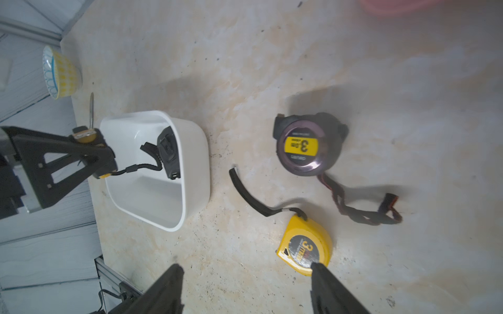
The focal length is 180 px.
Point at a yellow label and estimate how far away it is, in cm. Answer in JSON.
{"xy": [307, 145], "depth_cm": 16.8}
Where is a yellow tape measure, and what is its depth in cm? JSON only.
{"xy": [306, 247], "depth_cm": 19.8}
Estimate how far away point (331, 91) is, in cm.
18.3
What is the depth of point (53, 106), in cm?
55.8
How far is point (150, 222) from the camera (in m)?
0.288
